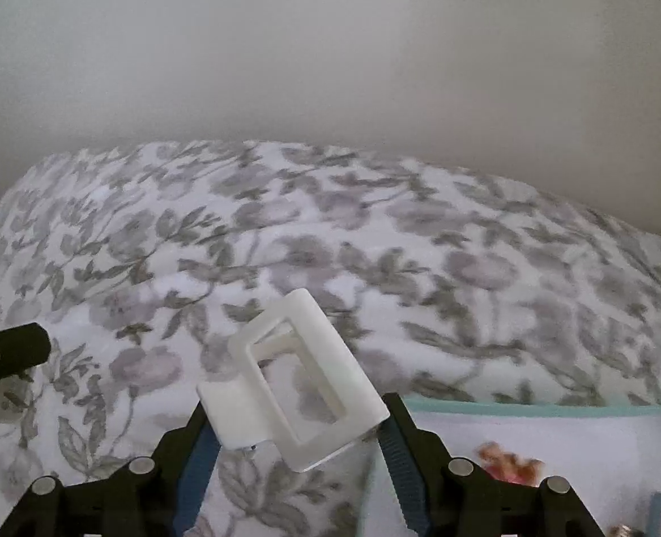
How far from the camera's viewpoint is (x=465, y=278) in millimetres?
275

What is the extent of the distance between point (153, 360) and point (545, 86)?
493 millimetres

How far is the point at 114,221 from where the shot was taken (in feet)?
1.19

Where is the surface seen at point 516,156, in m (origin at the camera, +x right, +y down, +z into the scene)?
(0.240, -0.149, 0.389)

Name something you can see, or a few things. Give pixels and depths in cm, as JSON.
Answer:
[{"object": "teal-rimmed tray", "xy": [544, 412], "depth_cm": 17.9}]

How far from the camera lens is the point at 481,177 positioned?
1.225 ft

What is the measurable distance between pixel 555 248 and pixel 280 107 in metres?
0.38

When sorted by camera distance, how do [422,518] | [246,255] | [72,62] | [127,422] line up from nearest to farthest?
[422,518], [127,422], [246,255], [72,62]

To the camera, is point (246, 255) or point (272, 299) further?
point (246, 255)

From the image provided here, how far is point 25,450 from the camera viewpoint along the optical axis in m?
0.18

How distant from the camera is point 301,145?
42.6cm

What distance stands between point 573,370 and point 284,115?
444 mm

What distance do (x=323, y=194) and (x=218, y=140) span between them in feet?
0.81

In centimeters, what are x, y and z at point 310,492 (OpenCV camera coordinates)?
(-1.0, 13.3, 17.7)

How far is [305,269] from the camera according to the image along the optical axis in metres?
0.28

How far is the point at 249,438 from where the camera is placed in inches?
3.55

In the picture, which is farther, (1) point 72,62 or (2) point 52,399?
(1) point 72,62

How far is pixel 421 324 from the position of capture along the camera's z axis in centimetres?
25.0
